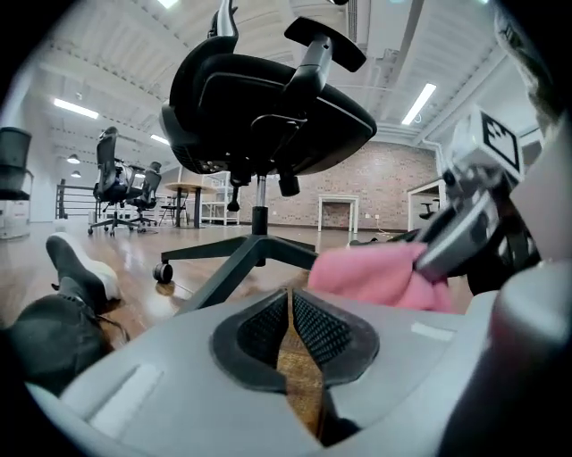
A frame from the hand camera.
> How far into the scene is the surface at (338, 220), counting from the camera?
Somewhere near 3184 mm.
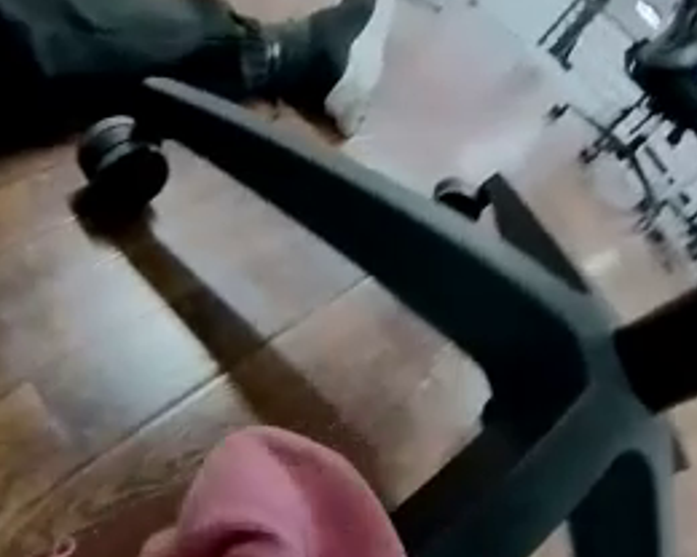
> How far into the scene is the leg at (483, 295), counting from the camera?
Somewhere near 211 mm.
